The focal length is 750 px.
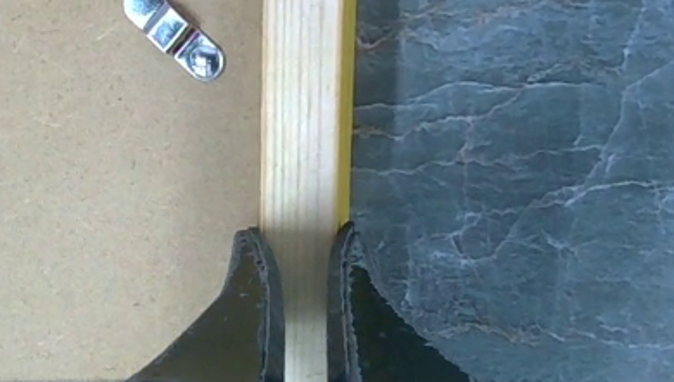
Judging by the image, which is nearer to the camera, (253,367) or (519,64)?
(253,367)

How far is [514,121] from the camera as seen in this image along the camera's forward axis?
0.153 metres

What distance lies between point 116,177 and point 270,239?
44 millimetres

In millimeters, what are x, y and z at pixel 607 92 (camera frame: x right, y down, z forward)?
(54, -20, 149)

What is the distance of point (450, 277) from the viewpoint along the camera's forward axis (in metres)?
0.162

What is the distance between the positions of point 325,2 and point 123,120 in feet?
0.179

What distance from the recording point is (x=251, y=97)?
0.510 feet

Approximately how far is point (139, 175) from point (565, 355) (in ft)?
0.328

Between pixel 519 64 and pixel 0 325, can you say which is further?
pixel 0 325

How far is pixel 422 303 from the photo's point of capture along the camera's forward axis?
0.539ft

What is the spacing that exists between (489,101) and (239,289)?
70mm

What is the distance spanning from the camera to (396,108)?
15.5 centimetres

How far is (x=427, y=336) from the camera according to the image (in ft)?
0.543

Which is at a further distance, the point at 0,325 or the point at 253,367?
the point at 0,325

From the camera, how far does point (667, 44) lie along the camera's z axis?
0.146 m

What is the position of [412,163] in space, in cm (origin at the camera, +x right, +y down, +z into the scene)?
(1.6, -0.6, 15.7)

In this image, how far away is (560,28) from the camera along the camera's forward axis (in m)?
0.148

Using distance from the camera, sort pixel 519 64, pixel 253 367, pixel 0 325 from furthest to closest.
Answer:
pixel 0 325, pixel 519 64, pixel 253 367

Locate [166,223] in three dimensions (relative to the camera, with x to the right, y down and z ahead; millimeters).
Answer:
(-37, 7, 163)

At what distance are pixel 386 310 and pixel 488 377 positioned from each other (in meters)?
0.074

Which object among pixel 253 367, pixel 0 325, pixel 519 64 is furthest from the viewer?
pixel 0 325

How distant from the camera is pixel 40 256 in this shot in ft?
0.551

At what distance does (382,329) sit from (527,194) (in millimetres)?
72
